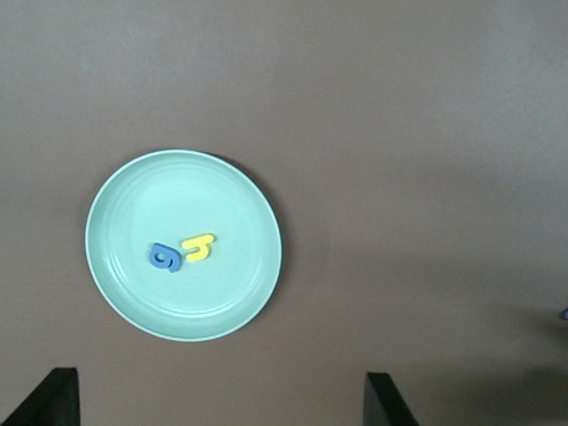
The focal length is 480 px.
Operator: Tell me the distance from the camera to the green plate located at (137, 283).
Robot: ~20.0 inches
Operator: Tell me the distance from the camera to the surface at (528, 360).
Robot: ~20.5 inches
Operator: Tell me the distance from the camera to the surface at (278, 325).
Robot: ~20.4 inches
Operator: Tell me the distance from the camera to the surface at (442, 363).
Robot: ~20.6 inches
